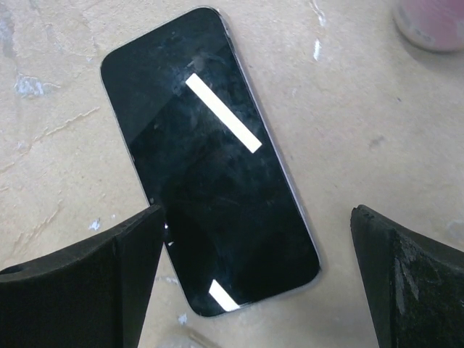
Is there more horizontal room between the small pink bottle at 441,25 and the left edge of the photo than between it and the right edge?
yes

Which way would you flick the small pink bottle at 441,25, right or left from the camera's view, to shrink its gap to the phone at 211,172?
left

Ranked by vertical place in the image, with rank 1 nearest the top edge, which of the small pink bottle at 441,25 or the phone at 211,172 has the higher-numbered rank?
the phone

